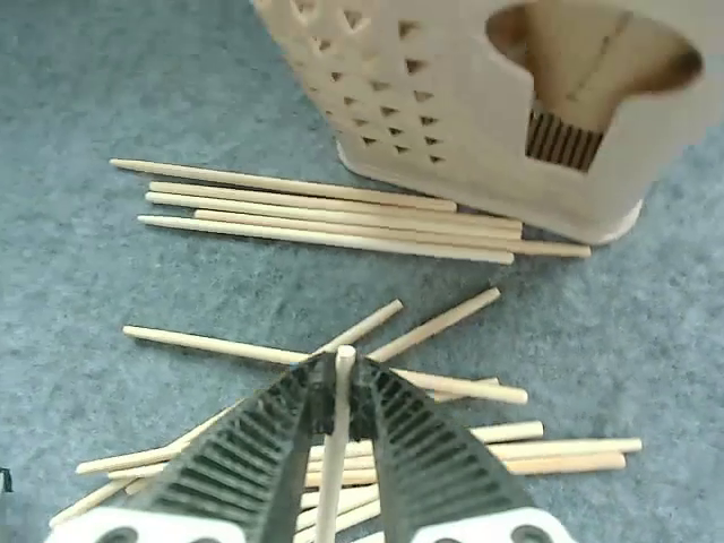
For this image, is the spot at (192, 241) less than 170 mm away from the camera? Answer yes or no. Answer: No
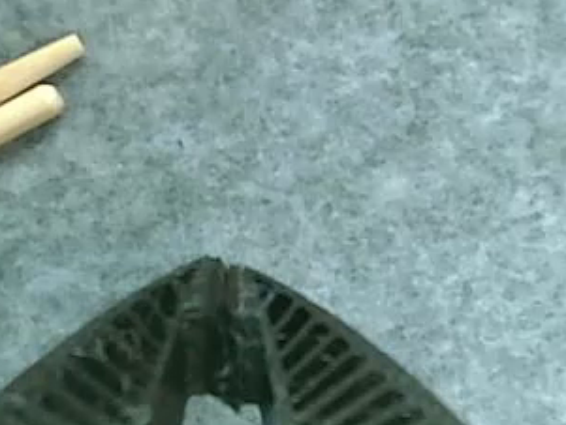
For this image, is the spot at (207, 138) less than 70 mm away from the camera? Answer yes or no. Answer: No
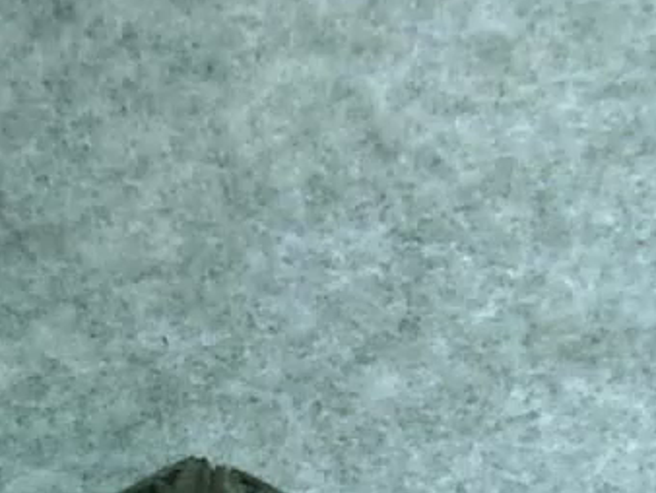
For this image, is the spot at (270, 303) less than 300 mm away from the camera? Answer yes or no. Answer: Yes
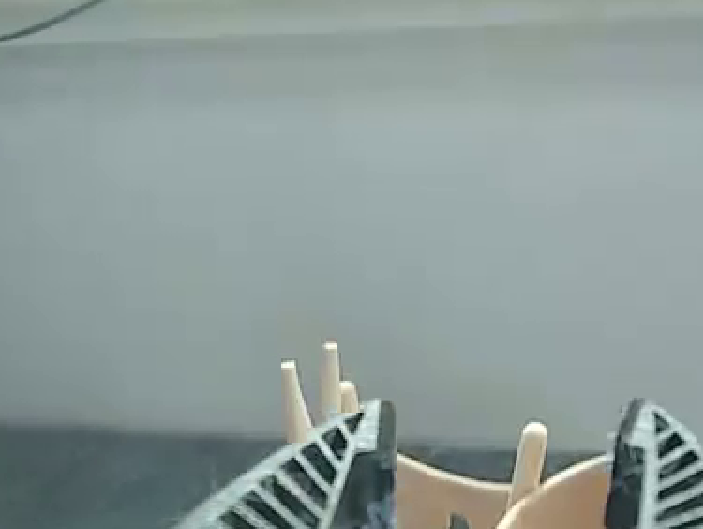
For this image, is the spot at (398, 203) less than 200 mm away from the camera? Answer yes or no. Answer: No
